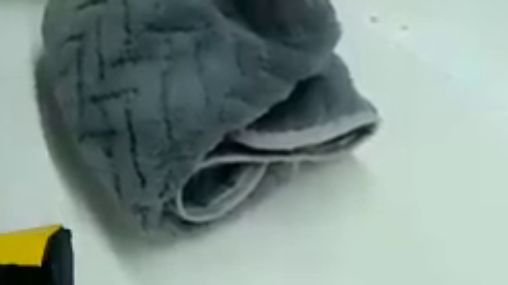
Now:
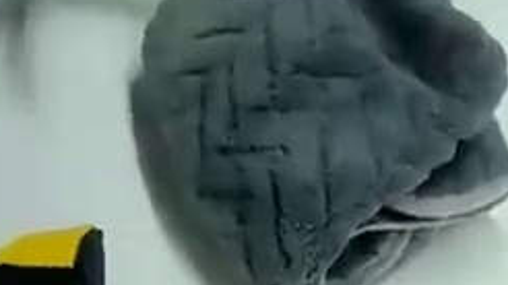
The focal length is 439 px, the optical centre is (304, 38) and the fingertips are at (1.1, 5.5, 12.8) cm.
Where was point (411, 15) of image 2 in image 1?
out of view
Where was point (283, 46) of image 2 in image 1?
[136, 10]
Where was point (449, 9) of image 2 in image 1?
out of view
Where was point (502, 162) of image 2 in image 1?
[347, 102]
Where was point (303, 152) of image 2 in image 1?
[149, 92]
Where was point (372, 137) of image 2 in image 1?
[204, 77]
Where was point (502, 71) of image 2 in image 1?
[330, 20]
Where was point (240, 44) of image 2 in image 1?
[105, 11]
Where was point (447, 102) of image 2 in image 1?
[275, 48]
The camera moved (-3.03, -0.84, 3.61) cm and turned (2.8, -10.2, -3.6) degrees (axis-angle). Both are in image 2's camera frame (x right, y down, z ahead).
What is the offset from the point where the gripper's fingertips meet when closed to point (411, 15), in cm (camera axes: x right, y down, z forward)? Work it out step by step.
Match in image 1: out of view, so can't triangulate
Depth by eye ≈ 15.8 cm
Right of the camera ≈ 4.0 cm
Down from the camera ≈ -0.9 cm
From the fingertips = (right, down, depth) - fingertips = (4.0, -0.9, 15.8) - (1.1, 5.5, 12.8) = (2.9, -6.4, 3.0) cm
Between the fingers? no
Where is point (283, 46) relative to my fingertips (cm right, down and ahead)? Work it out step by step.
Match in image 1: (136, 10)
Lens distortion: too large to triangulate
Depth by eye ≈ 15.6 cm
Right of the camera = (x - centre x) × depth / focal length = (283 - 304) × 15.6 / 439 = -0.7 cm
Down from the camera = (y - centre y) × depth / focal length = (46 - 38) × 15.6 / 439 = 0.3 cm
From the fingertips = (right, down, depth) - fingertips = (-0.7, 0.3, 15.6) - (1.1, 5.5, 12.8) = (-1.8, -5.2, 2.8) cm
Between the fingers? no
